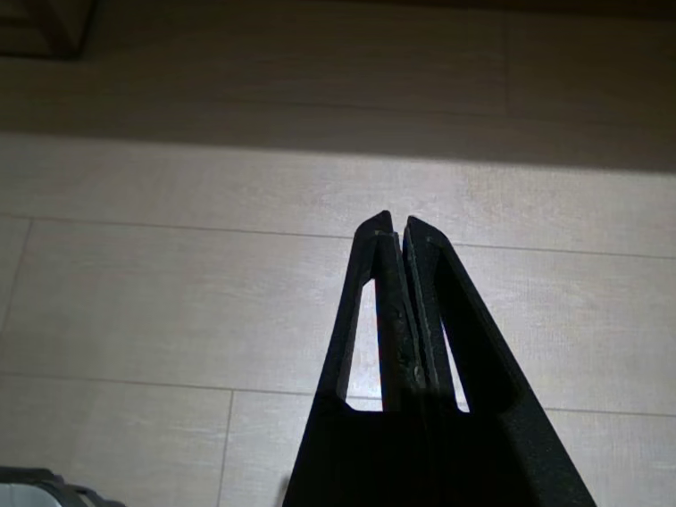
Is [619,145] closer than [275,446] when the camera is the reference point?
No

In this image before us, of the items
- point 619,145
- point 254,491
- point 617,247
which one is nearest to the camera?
point 254,491

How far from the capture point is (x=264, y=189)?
2.508ft

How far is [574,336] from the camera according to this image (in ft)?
2.253

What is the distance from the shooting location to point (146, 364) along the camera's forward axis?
2.233 ft

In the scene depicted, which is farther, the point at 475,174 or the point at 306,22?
the point at 306,22

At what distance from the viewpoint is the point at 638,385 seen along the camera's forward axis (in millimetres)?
664

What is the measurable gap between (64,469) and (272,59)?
23.42 inches

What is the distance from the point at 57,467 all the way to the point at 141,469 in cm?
9.2

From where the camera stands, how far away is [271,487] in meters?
0.627

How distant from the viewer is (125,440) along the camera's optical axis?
0.649 m

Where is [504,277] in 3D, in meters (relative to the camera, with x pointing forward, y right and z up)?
(0.716, 0.209, -0.029)

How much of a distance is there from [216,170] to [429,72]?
335 mm

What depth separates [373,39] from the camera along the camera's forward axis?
85.2 cm

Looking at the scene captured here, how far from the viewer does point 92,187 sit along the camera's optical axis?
765 millimetres

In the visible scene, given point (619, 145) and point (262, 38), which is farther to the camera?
point (262, 38)

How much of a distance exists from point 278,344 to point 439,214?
0.864ft

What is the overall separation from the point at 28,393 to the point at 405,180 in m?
0.524

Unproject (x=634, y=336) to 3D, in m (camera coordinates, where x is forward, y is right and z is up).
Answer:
(0.686, 0.361, -0.100)

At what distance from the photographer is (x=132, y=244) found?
736 millimetres

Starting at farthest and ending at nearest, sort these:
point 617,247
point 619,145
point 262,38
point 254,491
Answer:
point 262,38, point 619,145, point 617,247, point 254,491

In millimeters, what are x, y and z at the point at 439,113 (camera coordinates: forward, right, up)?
(805, 144, 197)

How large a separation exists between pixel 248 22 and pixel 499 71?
379 mm
